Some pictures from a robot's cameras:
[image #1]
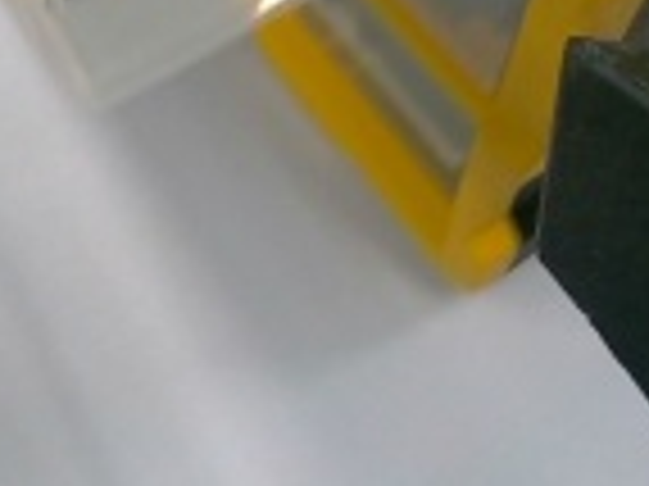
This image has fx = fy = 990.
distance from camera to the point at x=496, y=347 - 37.0 cm
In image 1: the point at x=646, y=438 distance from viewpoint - 36.0 cm
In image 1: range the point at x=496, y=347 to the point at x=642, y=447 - 5.6 cm
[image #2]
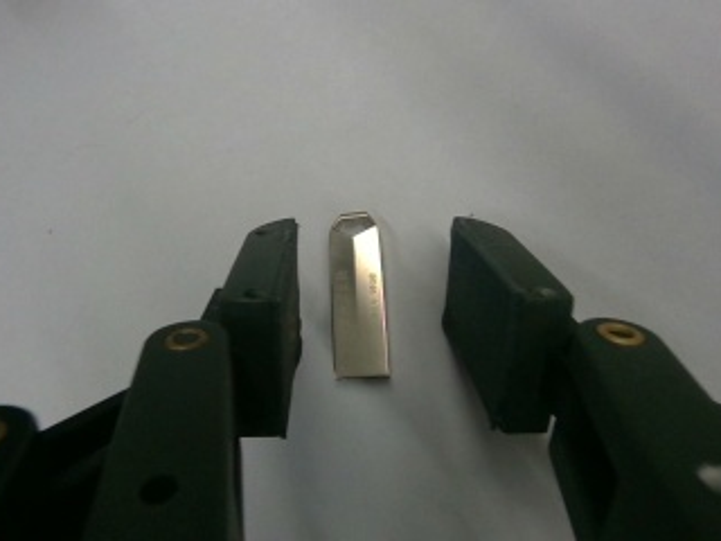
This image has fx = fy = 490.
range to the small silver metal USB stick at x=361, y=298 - 11.2 cm
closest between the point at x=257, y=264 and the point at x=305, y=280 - The point at x=257, y=264
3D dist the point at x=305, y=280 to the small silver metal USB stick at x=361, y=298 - 1.5 cm
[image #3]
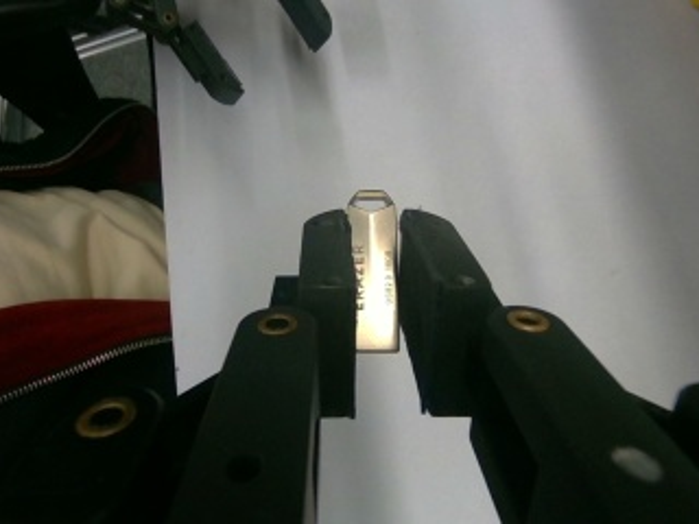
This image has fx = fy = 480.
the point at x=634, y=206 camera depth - 25.4 cm
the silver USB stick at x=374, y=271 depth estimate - 9.9 cm
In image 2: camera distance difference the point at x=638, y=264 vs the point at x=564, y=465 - 3.5 cm
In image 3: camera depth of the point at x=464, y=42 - 30.1 cm
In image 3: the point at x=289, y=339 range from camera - 7.2 cm
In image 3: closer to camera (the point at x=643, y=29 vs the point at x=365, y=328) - The point at x=365, y=328
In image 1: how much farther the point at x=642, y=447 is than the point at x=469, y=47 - 10.0 cm
